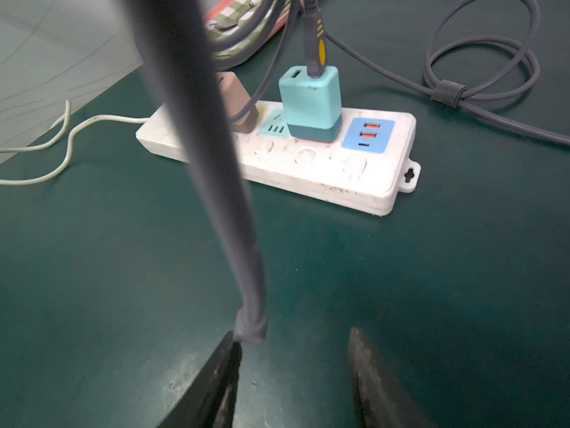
1. Looking down the gripper's axis, how far ahead of the tips is the teal charger @ (310, 103)? I need it in mm.
Still 131 mm.
2. Relative to the gripper's current aim, how far over and up or down is the teal charger @ (310, 103)? I need it in mm.
Jog 13 mm to the right and 73 mm up.
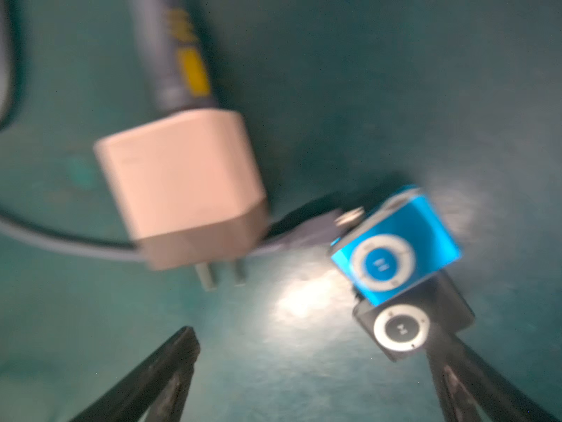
3. Looking down the gripper's axis, how far ahead of the tips is the beige charger? I need it in mm.
Still 8 mm.
4. Relative to the gripper's current aim, how far over and up or down is the beige charger? I need it in mm.
Jog 42 mm to the left and 58 mm up.
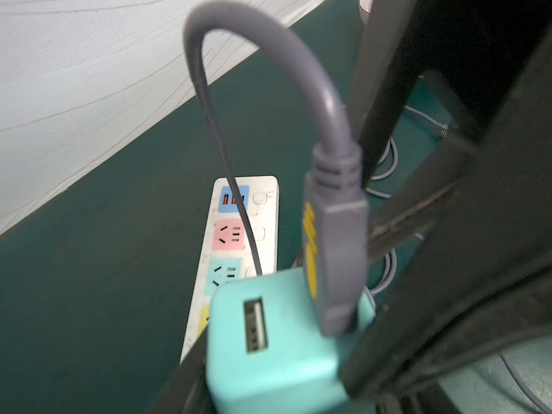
5. Relative to the gripper's current aim, how far over and up or down is the empty USB port? I need it in mm.
Jog 8 mm to the left and 27 mm up.
